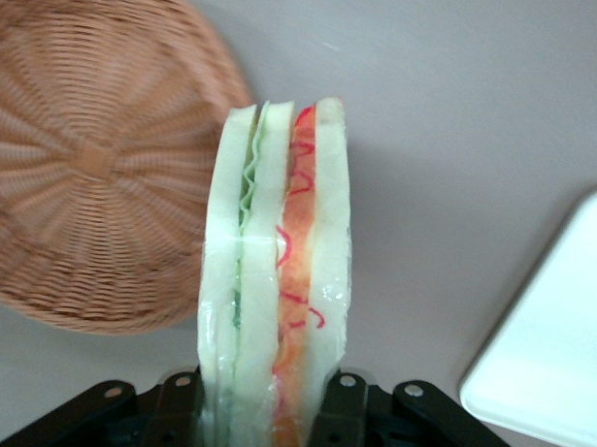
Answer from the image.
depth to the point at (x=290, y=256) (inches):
4.5
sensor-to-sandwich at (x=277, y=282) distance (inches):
4.4
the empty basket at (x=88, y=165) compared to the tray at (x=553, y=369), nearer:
empty basket
